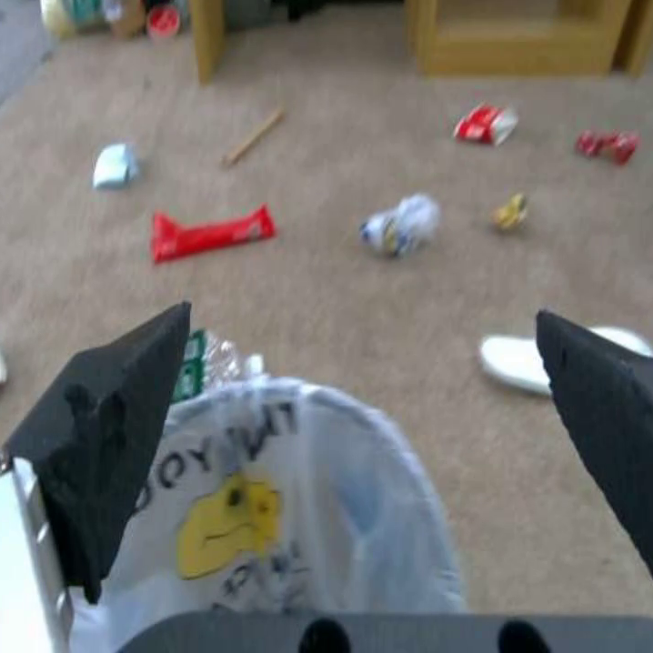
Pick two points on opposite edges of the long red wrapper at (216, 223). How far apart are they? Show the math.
True size ≈ 21.9 cm
Opposite edges: (152, 238), (268, 212)
Size in the image = √((268 − 152)² + (238 − 212)²) = 119 px
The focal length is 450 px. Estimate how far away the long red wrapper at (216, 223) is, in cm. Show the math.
Distance from the camera = focal length × true size ÷ size in the image = 450 × 21.9 ÷ 119 = 82.8 cm
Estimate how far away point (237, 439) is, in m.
0.337
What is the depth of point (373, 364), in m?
0.682
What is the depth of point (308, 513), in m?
0.362
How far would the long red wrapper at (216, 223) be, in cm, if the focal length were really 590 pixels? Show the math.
Distance from the camera = focal length × true size ÷ size in the image = 590 × 21.9 ÷ 119 = 108.6 cm
